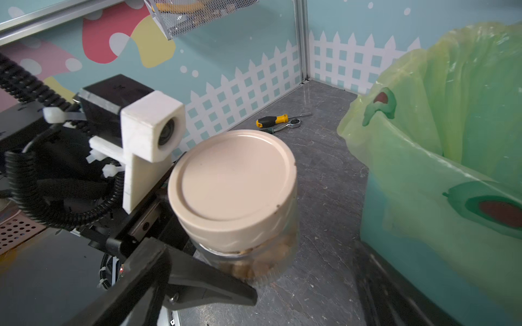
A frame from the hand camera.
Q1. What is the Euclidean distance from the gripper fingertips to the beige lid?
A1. 4.3 cm

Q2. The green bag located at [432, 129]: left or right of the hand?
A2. right

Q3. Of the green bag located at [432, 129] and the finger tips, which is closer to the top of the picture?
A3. the green bag located at [432, 129]

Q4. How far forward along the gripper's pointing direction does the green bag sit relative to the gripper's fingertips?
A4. 11.8 cm

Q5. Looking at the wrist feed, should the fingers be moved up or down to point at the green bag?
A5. up

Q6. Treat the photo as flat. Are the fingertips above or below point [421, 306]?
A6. above

